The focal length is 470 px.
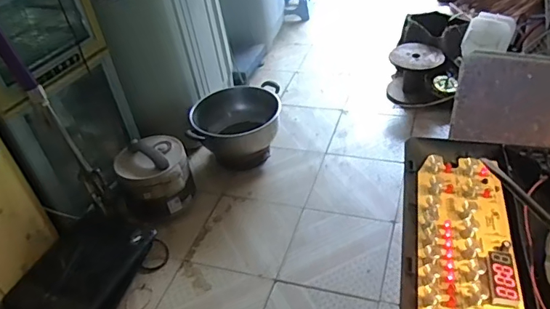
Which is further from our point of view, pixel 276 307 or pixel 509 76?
pixel 276 307

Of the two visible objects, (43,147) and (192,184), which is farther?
(192,184)

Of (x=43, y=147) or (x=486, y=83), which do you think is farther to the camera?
(x=43, y=147)

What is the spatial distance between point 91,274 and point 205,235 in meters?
0.367

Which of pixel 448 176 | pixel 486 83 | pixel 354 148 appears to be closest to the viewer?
pixel 448 176

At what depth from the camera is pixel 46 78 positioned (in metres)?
1.342

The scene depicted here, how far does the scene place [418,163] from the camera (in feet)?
1.388

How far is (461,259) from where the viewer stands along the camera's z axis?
34.5 centimetres

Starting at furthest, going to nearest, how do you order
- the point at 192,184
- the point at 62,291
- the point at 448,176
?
1. the point at 192,184
2. the point at 62,291
3. the point at 448,176

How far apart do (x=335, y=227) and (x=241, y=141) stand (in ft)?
1.553

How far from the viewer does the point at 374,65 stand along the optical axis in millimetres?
2438

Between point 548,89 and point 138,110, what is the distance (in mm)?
1439

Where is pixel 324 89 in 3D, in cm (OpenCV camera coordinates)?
(23.9, -31.5, 225.1)

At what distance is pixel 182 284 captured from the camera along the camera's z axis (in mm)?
1373

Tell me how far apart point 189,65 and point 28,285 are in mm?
909

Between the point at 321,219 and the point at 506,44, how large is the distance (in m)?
1.133

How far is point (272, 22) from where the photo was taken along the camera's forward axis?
2631mm

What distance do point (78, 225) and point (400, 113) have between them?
4.465ft

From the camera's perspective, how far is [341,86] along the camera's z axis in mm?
2270

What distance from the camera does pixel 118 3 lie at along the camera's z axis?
1531 mm

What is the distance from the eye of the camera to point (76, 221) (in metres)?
1.480

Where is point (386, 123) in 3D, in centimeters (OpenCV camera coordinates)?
(48.4, -13.1, 200.5)

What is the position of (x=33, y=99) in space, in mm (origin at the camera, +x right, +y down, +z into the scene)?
(-641, -146, 1259)
